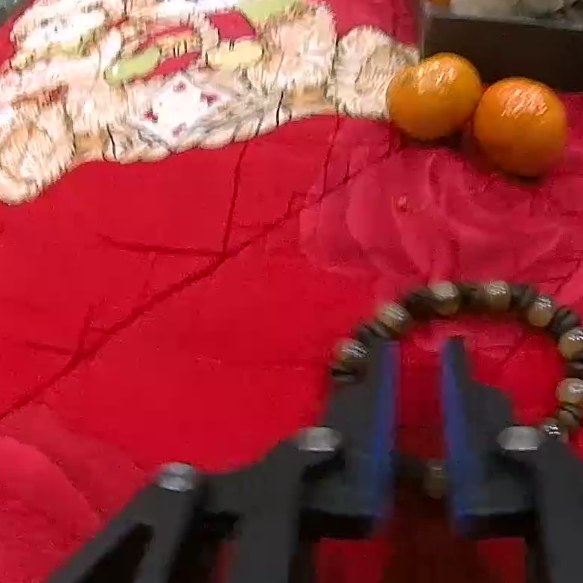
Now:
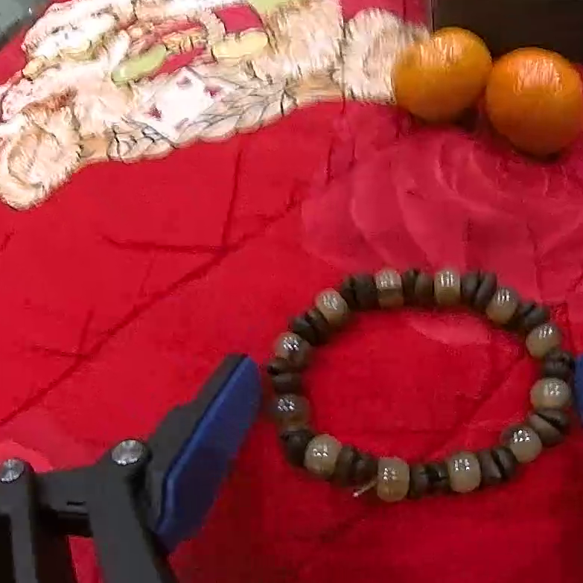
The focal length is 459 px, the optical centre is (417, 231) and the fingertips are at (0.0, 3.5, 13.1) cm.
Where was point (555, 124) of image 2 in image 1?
[539, 150]
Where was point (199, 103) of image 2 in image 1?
[195, 108]
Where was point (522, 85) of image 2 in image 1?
[511, 113]
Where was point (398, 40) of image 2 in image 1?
[389, 59]
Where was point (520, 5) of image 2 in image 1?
[507, 32]
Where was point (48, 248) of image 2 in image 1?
[42, 244]
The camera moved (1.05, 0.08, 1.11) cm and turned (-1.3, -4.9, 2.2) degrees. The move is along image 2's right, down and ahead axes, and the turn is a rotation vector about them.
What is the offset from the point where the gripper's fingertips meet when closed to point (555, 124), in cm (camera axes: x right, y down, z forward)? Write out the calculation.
Same point in image 1: (539, 150)
Lens distortion: too large to triangulate
Depth ~ 15.2 cm
Right of the camera ~ 4.8 cm
Down from the camera ~ -3.7 cm
Offset = (right, down, depth) - fingertips = (4.8, -3.7, 15.2) - (0.0, 3.5, 13.1) = (4.8, -7.2, 2.1) cm
Between the fingers? no
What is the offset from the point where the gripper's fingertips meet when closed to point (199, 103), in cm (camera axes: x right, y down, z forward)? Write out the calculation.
Same point in image 1: (195, 108)
Lens distortion: large, but it has little effect on this depth
Without the rotation = (195, 108) rotated by (1.3, 4.9, -2.2) degrees = (236, 109)
Parallax in x = 236 - 199 = 37 px
Pixels from centre = 236 - 417 = -181 px
Depth = (focal length * move right - pixels from centre * move ahead) / parallax = (459 * 1.05 - (-181) * 1.11) / 37 = (481.95 - (-200.91)) / 37 = 682.86 / 37 = 18.5 cm
Right of the camera ~ -9.9 cm
Down from the camera ~ -5.8 cm
Offset = (right, down, depth) - fingertips = (-9.9, -5.8, 18.5) - (0.0, 3.5, 13.1) = (-9.9, -9.3, 5.4) cm
Between the fingers? no
